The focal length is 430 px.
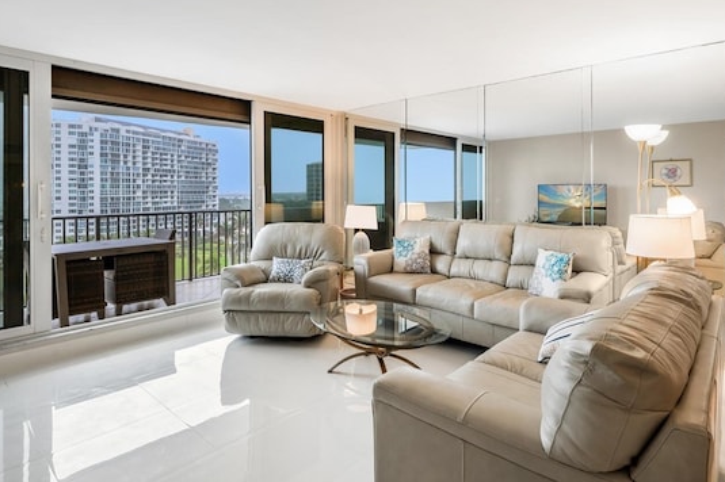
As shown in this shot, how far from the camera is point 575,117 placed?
12.7ft

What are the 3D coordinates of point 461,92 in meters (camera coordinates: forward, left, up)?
(4.51, -1.04, 1.55)

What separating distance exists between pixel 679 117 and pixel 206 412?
4.07 m

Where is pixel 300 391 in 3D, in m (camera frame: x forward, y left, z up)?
(2.80, 0.40, -0.99)

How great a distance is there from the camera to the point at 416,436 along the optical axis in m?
1.39

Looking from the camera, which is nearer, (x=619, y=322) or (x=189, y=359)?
(x=619, y=322)

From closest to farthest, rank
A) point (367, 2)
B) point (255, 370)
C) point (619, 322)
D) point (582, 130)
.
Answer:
point (619, 322)
point (367, 2)
point (255, 370)
point (582, 130)

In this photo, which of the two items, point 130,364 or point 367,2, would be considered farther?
point 130,364

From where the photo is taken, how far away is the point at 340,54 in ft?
11.4

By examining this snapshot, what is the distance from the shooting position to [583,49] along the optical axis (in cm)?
326

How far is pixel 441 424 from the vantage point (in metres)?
1.33

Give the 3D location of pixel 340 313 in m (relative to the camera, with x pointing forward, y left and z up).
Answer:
(3.23, 0.16, -0.55)

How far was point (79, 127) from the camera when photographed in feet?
17.3

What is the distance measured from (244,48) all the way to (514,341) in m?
2.84

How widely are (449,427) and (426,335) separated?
1.45m

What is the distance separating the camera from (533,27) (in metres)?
2.86

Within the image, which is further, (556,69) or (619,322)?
(556,69)

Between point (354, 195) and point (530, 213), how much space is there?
2348mm

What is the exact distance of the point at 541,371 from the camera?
2.00m

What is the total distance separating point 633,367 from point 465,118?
3.98 metres

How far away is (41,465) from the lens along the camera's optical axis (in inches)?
81.3

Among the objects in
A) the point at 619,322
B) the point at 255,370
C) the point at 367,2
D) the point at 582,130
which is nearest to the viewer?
the point at 619,322

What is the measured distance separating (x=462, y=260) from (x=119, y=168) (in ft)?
14.9
